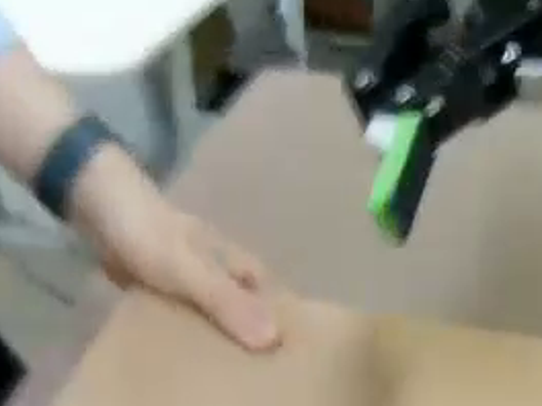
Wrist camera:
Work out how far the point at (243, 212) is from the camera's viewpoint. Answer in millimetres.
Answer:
Somewhere near 617 millimetres.
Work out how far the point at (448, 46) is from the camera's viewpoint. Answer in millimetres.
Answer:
Somewhere near 256 millimetres.
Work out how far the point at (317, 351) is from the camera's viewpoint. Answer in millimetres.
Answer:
Somewhere near 342 millimetres.
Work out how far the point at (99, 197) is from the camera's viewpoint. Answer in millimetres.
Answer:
Somewhere near 392 millimetres.
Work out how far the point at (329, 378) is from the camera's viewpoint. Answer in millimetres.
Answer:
Somewhere near 330 millimetres.
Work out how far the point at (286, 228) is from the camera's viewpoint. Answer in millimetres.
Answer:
Somewhere near 594 millimetres.
